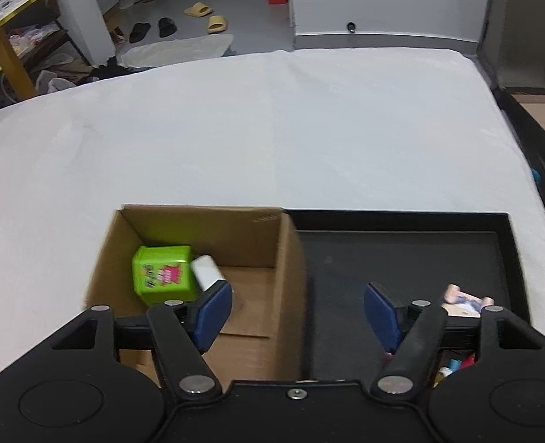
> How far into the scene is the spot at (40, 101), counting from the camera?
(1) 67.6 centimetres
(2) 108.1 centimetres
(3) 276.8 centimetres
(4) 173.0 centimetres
(1)
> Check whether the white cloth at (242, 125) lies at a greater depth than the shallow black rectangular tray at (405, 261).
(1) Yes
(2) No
(1)
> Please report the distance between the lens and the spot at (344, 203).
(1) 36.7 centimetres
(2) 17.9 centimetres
(1)
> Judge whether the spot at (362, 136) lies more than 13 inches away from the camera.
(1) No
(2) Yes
(2)
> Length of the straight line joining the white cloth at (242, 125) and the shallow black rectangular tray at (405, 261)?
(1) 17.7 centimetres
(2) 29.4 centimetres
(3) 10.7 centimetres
(2)
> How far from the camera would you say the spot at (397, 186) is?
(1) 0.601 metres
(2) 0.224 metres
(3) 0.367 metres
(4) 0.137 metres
(3)
